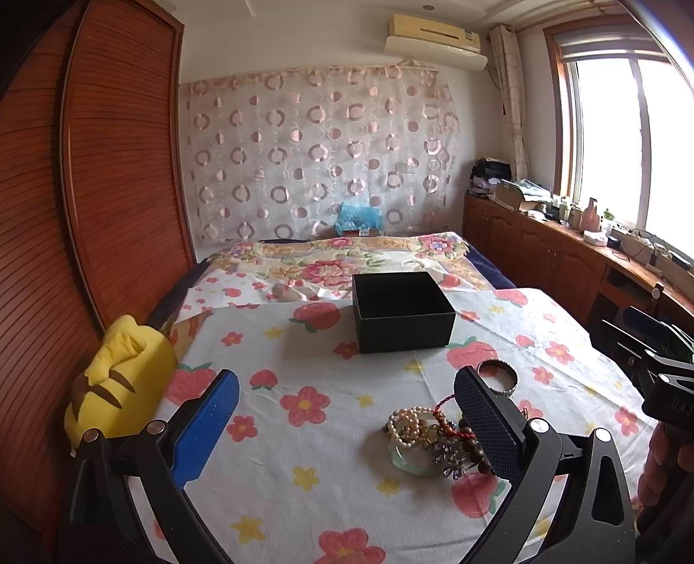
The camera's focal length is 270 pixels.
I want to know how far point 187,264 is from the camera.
118.5 cm
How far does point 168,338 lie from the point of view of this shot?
58.6 cm
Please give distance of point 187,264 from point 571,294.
206.5 cm
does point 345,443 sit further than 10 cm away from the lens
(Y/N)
Y
